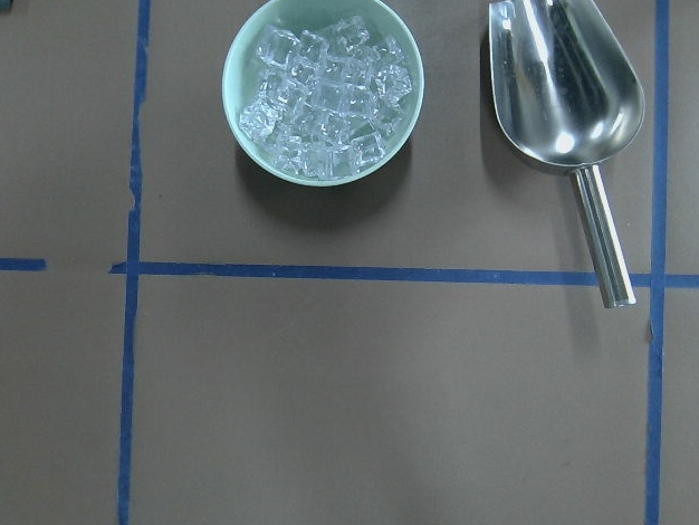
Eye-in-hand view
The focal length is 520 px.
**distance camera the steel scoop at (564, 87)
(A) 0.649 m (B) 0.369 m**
B

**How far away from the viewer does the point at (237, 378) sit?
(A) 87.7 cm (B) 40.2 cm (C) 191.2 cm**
B

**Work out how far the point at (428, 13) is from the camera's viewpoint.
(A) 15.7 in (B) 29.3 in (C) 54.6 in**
A

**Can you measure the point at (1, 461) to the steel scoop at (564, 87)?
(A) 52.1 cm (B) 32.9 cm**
A

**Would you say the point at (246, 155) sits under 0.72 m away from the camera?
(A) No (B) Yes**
B

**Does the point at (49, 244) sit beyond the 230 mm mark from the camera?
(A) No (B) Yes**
B

